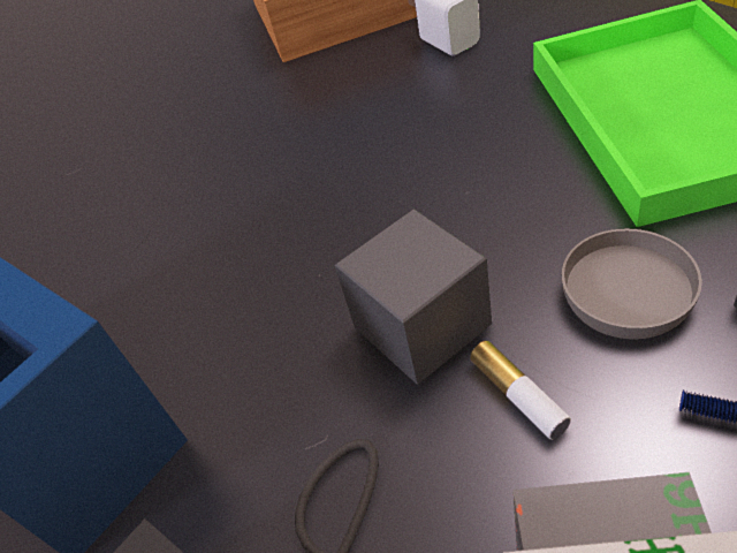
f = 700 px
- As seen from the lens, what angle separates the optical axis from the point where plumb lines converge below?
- 43°
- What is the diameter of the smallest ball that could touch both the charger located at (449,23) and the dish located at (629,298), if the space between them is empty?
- 0.177 metres
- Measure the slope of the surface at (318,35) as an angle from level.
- 90°
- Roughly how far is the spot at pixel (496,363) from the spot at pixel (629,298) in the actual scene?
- 0.064 metres
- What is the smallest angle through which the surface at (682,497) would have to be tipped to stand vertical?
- 90°
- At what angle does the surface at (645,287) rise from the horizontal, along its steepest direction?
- 0°
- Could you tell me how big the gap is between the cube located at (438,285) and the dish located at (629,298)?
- 0.031 metres
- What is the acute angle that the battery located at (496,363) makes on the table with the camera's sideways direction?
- 57°
